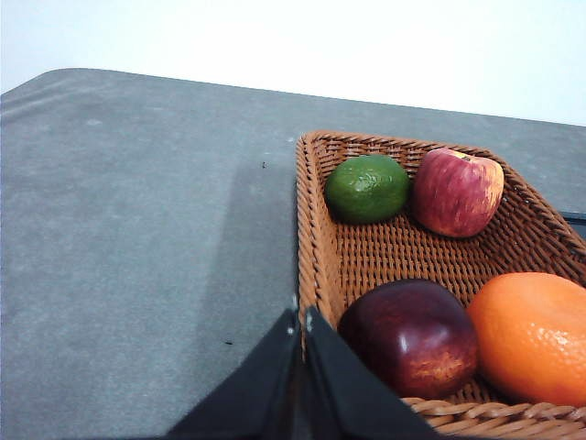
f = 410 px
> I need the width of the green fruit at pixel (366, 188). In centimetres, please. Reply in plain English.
The real width of the green fruit at pixel (366, 188) is roughly 7.3 cm.
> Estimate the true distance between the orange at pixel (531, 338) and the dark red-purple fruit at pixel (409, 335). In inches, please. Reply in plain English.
The vector from the orange at pixel (531, 338) to the dark red-purple fruit at pixel (409, 335) has a length of 2.5 in.
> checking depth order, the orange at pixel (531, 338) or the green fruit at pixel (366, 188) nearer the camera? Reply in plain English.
In the comparison between the orange at pixel (531, 338) and the green fruit at pixel (366, 188), the closer to the camera is the orange.
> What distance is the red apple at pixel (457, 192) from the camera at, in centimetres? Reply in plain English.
The distance between the lens and the red apple at pixel (457, 192) is 32.5 cm.
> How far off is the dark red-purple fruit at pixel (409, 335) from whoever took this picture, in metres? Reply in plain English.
Along the camera's viewing axis, the dark red-purple fruit at pixel (409, 335) is 0.190 m out.
